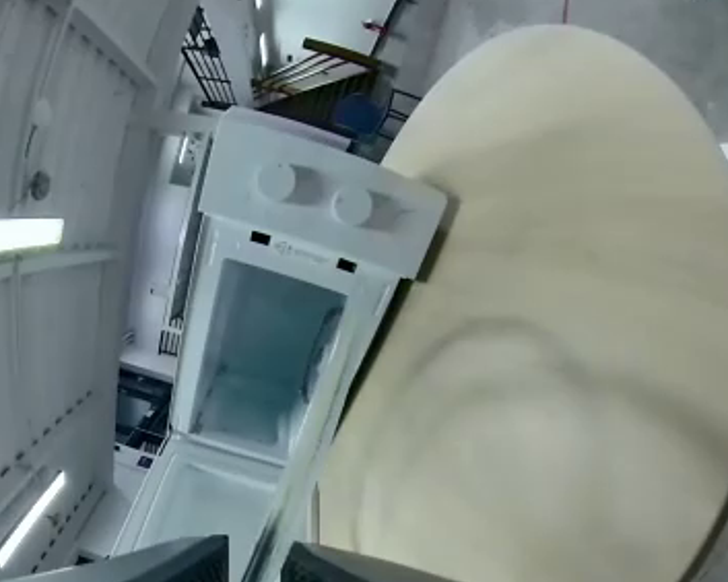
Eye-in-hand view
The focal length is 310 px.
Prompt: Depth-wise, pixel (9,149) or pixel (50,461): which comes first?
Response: Pixel (9,149)

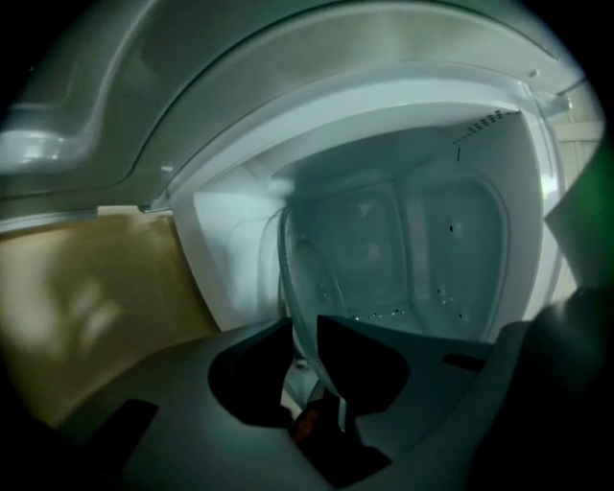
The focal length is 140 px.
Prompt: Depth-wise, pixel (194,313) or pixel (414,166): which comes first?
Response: Pixel (194,313)

